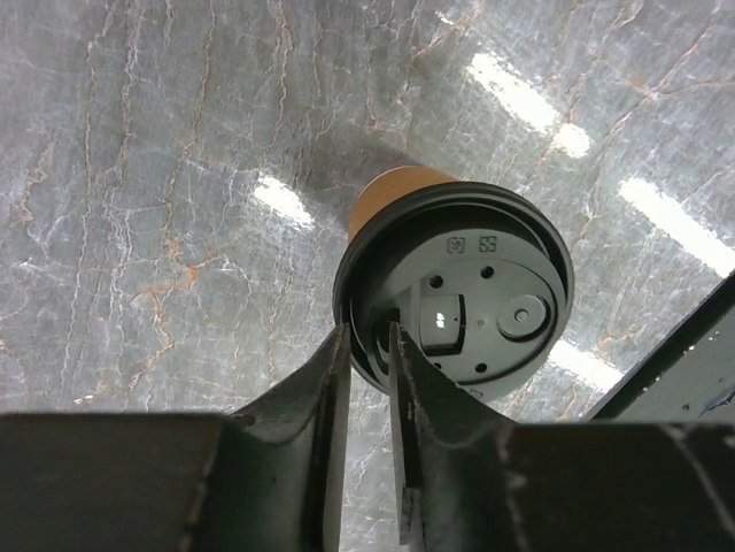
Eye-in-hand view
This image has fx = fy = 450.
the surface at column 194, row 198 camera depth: 230 mm
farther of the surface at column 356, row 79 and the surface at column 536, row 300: The surface at column 356, row 79
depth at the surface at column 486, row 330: 156 mm
